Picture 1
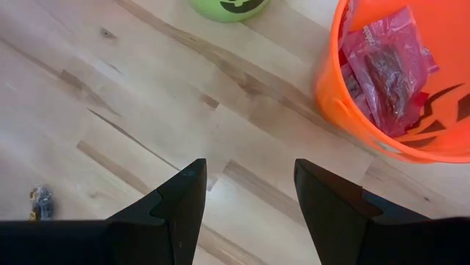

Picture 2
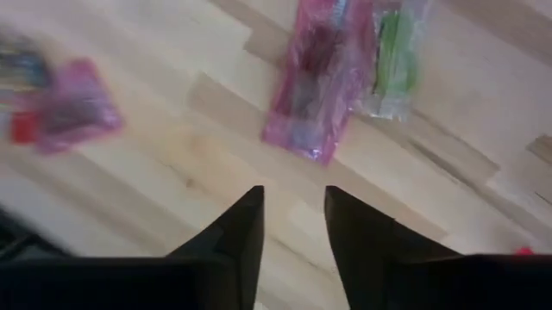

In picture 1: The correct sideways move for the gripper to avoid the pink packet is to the left.
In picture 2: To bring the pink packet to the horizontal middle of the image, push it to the right.
